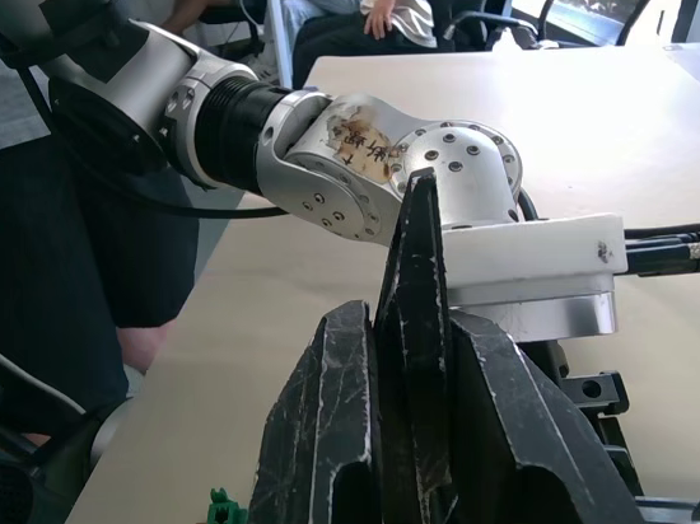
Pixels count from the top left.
<question>how far away is the spot at pixel [578, 294] from the camera in this shot
In inches, please.</question>
<answer>4.2 in.</answer>
<question>Which object lies further away from the lens, the spot at pixel [206, 328] or the spot at pixel [401, 249]?</question>
<answer>The spot at pixel [206, 328].</answer>
<question>What's nearer the camera in this picture, the spot at pixel [612, 249] or the spot at pixel [489, 150]?</question>
<answer>The spot at pixel [612, 249].</answer>
<question>depth of the spot at pixel [656, 307]
In inches, please.</question>
<answer>9.4 in.</answer>
